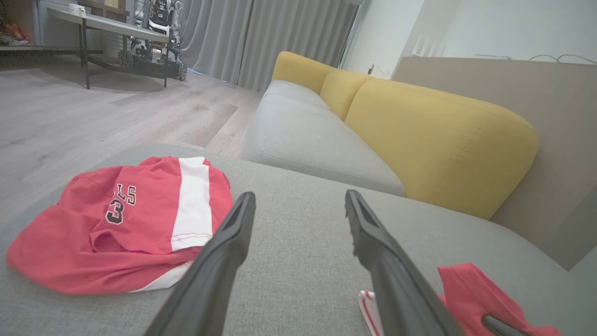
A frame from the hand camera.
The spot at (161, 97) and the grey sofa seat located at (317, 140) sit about 169 cm from each other.
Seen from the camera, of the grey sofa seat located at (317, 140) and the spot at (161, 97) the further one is the spot at (161, 97).
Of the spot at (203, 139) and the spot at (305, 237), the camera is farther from the spot at (203, 139).
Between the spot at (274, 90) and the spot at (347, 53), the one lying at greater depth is the spot at (347, 53).
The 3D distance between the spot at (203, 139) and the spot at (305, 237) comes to 129 cm.
